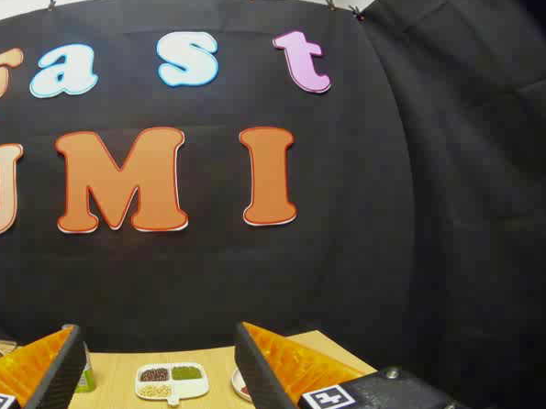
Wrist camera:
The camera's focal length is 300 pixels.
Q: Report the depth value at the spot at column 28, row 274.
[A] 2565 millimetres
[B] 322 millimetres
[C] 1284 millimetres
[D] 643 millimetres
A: [D] 643 millimetres
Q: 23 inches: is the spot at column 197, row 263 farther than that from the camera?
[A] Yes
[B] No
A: [A] Yes
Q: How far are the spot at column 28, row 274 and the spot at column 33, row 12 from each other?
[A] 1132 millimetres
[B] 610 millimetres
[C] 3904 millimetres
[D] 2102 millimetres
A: [A] 1132 millimetres
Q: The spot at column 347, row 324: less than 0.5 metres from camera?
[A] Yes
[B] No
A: [B] No
